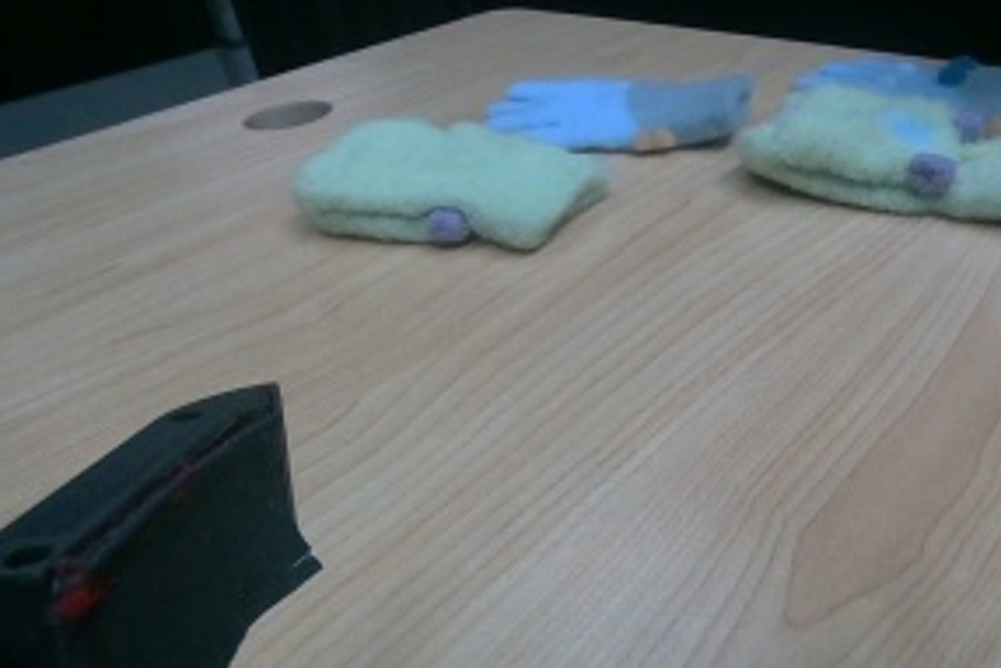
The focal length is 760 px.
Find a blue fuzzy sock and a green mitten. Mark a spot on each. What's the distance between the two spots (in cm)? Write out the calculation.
Blue fuzzy sock: at (586, 113), depth ≈ 36.2 cm
Green mitten: at (411, 183), depth ≈ 28.5 cm
Difference across the image ≈ 8.5 cm
Depth difference = 36.2 - 28.5 = 7.7 cm
Distance = sqrt(difference across the image^2 + depth difference^2) = sqrt(8.5^2 + 7.7^2) = 11.5 cm
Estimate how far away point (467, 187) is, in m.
0.28
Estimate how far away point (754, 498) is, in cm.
17.3
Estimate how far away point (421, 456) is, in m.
0.19
